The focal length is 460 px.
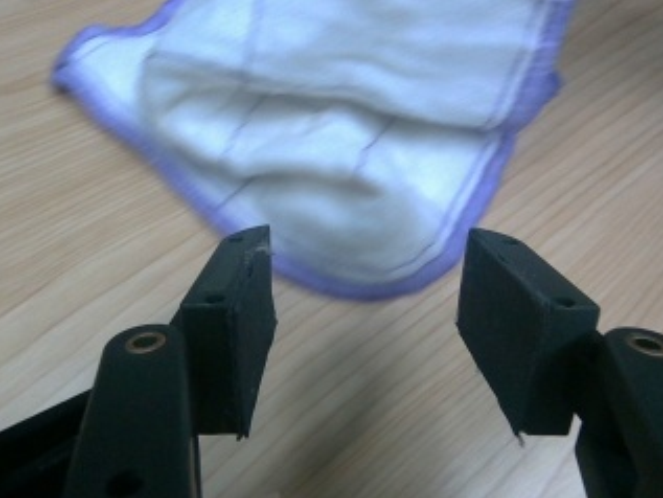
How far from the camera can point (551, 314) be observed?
0.230 feet

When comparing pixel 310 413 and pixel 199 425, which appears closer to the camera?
pixel 199 425

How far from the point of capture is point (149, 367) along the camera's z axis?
0.204 feet

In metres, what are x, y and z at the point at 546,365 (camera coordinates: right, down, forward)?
(0.034, 0.019, 0.073)

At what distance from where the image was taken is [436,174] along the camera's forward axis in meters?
0.167

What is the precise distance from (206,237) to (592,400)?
116 mm

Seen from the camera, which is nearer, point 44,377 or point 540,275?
point 540,275

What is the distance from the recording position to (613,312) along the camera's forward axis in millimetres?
142

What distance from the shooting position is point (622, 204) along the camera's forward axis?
0.165m

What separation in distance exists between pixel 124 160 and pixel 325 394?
109mm

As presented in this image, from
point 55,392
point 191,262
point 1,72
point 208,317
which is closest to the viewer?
point 208,317

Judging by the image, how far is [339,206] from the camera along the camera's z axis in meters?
0.157

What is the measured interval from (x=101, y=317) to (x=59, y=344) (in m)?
0.013

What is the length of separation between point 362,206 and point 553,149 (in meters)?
0.082

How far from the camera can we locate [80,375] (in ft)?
0.404

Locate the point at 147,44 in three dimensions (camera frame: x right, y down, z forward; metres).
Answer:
(-0.075, -0.083, 0.182)

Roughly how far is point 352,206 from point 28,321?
0.105 meters

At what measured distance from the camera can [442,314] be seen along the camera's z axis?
0.138 metres

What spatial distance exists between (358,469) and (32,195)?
13.7 cm

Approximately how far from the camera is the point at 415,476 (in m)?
0.115

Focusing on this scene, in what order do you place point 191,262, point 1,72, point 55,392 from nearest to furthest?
point 55,392 < point 191,262 < point 1,72

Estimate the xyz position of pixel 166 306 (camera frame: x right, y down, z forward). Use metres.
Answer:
(-0.049, 0.017, 0.135)
